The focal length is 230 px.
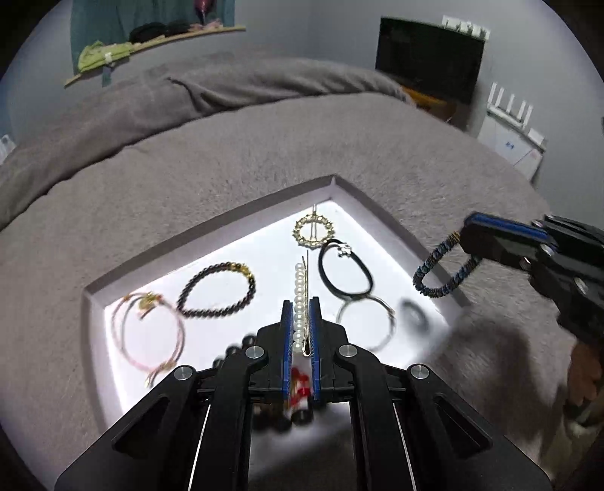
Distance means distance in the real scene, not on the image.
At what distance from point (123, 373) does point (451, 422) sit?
0.23 m

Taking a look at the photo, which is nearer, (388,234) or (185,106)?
(388,234)

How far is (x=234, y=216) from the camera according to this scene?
20.8cm

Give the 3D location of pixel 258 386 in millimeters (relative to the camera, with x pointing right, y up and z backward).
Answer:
(-15, -46, -67)

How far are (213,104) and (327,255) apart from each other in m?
0.49

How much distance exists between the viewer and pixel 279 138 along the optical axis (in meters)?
0.38

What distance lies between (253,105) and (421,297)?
0.56 m

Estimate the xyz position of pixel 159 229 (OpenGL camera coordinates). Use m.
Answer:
(-0.167, 0.024, -0.236)

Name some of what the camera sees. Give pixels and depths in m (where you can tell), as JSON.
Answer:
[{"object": "shallow white tray", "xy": [211, 226], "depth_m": 0.200}, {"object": "blue beaded bracelet", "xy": [442, 272]}, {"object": "pearl-row hair clip", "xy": [300, 302]}]

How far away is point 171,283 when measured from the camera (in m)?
0.19

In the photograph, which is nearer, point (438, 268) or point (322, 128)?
point (438, 268)

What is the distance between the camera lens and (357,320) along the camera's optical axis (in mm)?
176

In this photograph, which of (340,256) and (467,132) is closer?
(340,256)

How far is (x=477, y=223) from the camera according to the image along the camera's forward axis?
9.3 cm

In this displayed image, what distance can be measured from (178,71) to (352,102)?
695 mm

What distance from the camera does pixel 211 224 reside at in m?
0.20

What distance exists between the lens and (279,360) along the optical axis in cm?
7.8

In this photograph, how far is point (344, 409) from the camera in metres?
0.13
